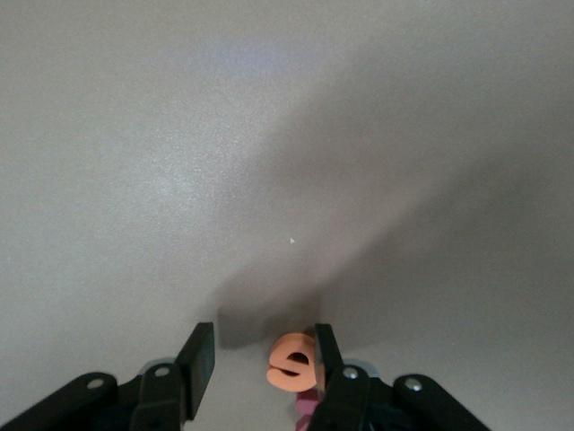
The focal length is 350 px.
Query: In terms of depth, which comes first from the camera: point (199, 369) or point (358, 265)?
Result: Point (199, 369) is nearer the lens.
Query: What's the camera depth reading for point (382, 207)?
Result: The camera is 15.2 cm from point (382, 207).
Query: what depth is point (484, 245) at
Result: I'd estimate 15.0 cm.
Query: Which object lies further away from the lens, point (171, 400) or point (9, 137)?
Result: Point (9, 137) is more distant.
Query: Along the viewing direction, how far away is point (211, 360)?
Result: About 15.7 cm.
